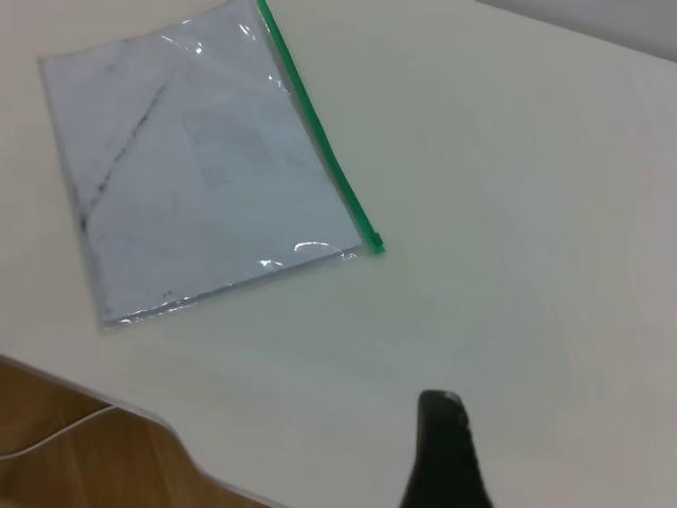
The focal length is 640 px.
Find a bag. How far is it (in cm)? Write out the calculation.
Position in the image: (202, 180)
Opposite edges: (71, 196), (303, 123)
Span in the image = sqrt((303 - 71)^2 + (196 - 123)^2) = 243 px
Real span: about 22.1 cm
Distance = focal length * real span / span in the image = 640 * 22.1 / 243 = 58.2 cm
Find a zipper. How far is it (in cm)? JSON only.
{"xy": [321, 138], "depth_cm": 61.5}
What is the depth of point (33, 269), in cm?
51.9
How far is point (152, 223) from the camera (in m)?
0.55
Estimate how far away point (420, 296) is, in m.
0.53
